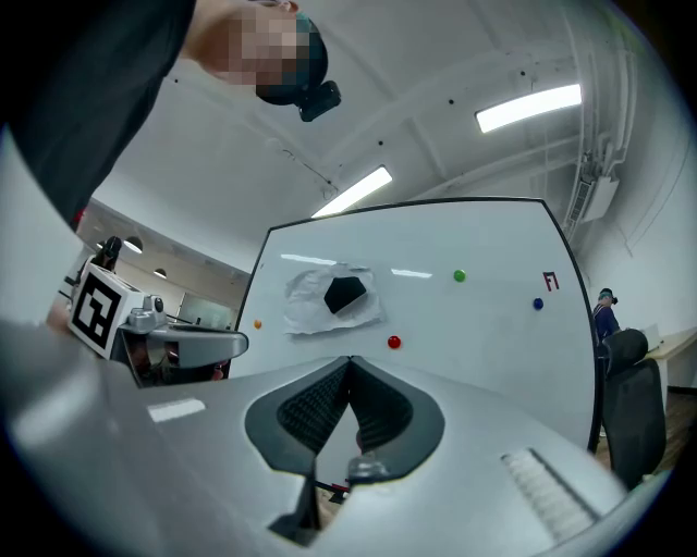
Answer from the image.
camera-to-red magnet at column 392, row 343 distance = 0.4 m
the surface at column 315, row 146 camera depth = 2.0 m
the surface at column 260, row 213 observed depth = 2.7 m
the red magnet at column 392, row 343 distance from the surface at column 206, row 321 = 4.3 m
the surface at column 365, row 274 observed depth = 0.5 m
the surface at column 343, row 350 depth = 0.4 m
